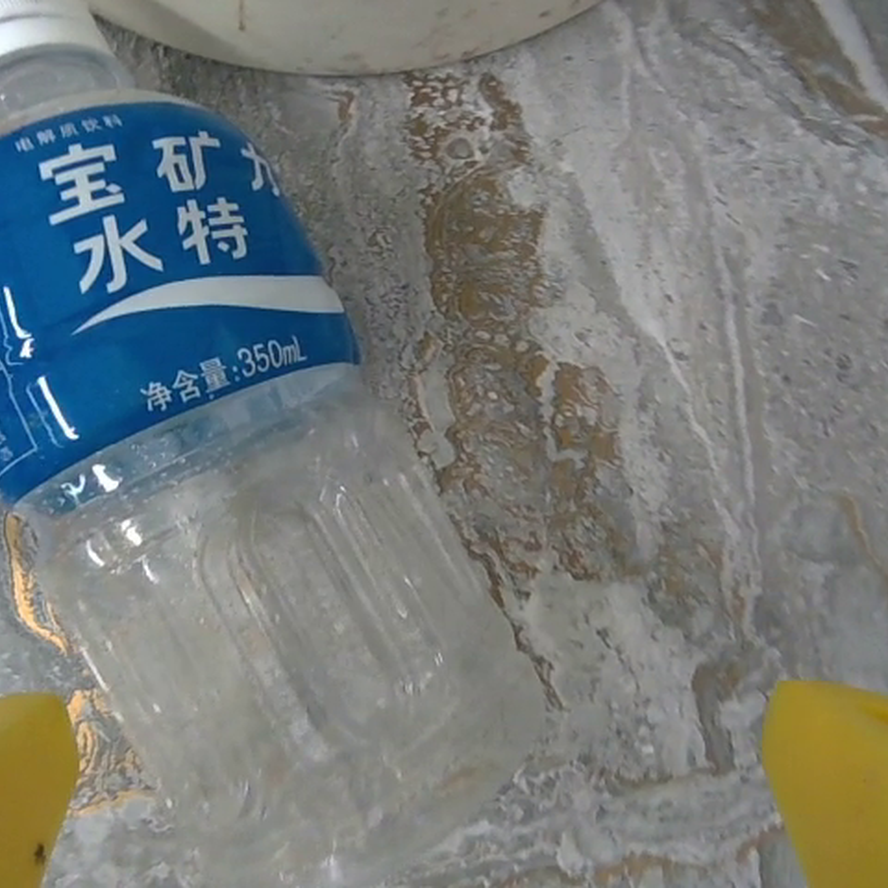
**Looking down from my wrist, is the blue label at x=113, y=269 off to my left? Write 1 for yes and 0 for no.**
1

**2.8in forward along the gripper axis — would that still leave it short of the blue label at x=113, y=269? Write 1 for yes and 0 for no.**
0

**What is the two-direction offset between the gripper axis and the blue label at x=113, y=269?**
The gripper should go 0.042m left and 0.051m up.

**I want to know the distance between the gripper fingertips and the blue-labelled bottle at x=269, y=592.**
0.029m away.

